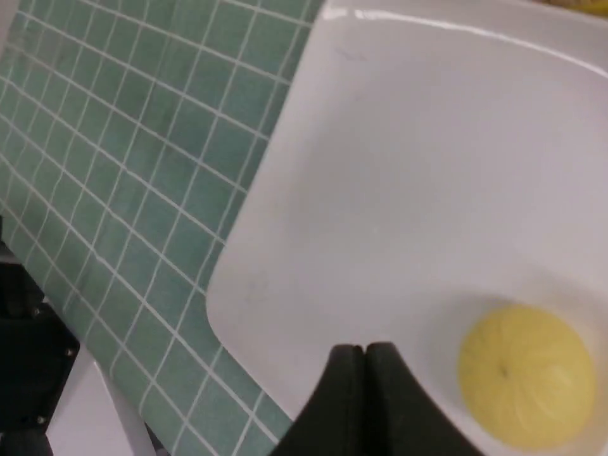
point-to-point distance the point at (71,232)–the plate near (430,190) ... 40.1 cm
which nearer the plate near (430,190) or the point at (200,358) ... the plate near (430,190)
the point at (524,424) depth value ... 22.6 cm
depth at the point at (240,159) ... 43.8 cm
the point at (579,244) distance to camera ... 25.7 cm
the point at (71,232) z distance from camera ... 58.2 cm
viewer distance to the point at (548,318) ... 23.9 cm
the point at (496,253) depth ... 27.9 cm
